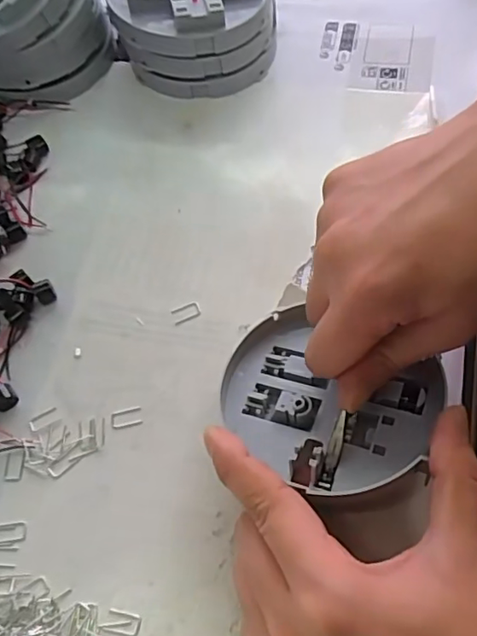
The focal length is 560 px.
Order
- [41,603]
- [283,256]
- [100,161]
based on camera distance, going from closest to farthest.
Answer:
[41,603]
[283,256]
[100,161]

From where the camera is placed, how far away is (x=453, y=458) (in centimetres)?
21.6

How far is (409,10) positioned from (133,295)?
28.8cm

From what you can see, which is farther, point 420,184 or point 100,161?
point 100,161

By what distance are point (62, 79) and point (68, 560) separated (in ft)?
0.974

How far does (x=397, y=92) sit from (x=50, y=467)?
0.314 m

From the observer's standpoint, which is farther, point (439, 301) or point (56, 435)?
point (56, 435)

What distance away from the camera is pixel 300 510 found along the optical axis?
0.210 m

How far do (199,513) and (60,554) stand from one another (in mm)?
67

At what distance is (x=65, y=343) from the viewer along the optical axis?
0.316 metres

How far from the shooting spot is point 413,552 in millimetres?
202

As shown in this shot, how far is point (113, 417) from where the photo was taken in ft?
0.963

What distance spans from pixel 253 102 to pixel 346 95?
6.3 centimetres

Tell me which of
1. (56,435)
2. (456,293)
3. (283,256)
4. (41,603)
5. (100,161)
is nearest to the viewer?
(456,293)

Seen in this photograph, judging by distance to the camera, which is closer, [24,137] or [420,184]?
[420,184]

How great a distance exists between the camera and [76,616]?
9.83 inches

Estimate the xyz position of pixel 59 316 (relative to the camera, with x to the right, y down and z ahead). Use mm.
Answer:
(-99, 0, 323)

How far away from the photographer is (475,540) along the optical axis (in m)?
0.201

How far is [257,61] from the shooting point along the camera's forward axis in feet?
1.255

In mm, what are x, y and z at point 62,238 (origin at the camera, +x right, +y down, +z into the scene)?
(-103, -46, 347)

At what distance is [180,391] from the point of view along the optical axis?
0.295m

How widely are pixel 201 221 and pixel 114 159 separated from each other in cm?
7.6

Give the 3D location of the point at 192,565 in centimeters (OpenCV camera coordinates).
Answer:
(-2.1, 11.5, 25.6)
